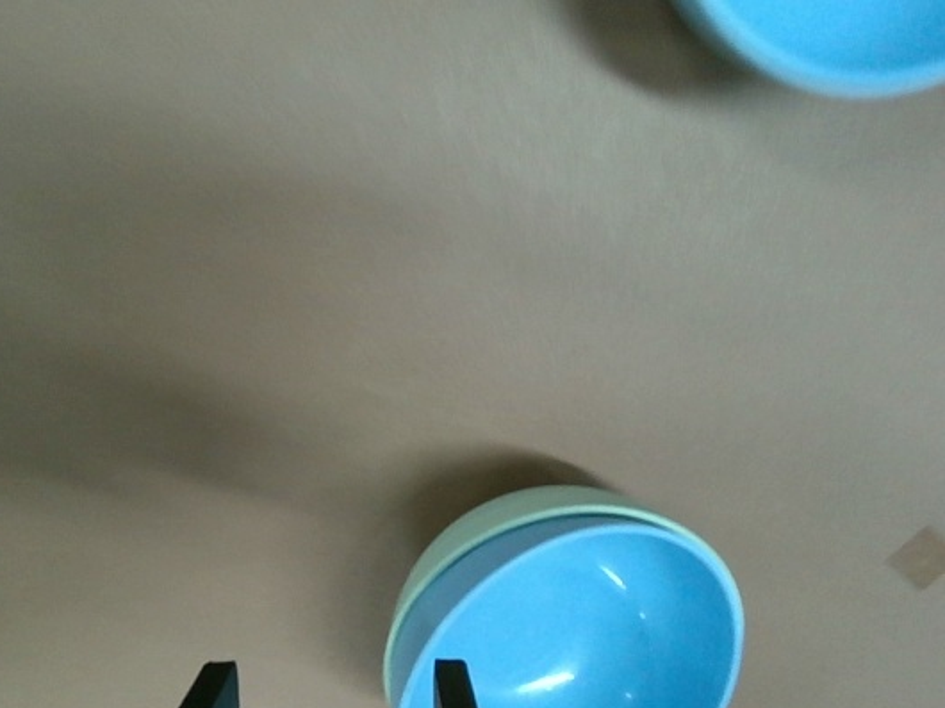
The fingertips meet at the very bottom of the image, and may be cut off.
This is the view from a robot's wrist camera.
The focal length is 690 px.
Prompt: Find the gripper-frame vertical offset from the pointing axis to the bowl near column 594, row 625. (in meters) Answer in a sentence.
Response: The gripper's vertical error to the bowl near column 594, row 625, expressed in its own frame, is 0.030 m down.

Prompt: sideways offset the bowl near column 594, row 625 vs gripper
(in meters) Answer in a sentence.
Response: With respect to the gripper tips, the lateral displacement of the bowl near column 594, row 625 is 0.102 m right.

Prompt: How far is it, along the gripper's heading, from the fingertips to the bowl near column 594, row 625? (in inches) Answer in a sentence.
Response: Counting only the direction the gripper points, the bowl near column 594, row 625 is ahead of the jaw tips by 5.1 in.

